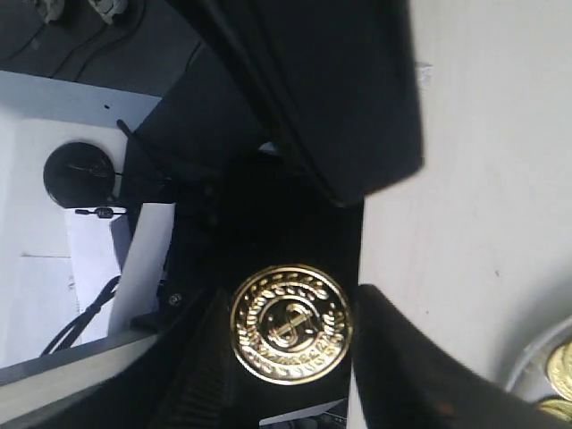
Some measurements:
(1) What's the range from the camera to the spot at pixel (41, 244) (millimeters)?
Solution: 449 mm or so.
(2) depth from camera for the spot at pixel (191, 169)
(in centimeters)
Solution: Roughly 45.8 cm.
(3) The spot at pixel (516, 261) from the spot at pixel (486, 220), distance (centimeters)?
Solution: My estimate is 3.0 cm.
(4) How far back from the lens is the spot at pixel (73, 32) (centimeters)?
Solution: Around 175.6 cm.
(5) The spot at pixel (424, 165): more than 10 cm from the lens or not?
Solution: Yes
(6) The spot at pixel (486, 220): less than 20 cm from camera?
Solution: No
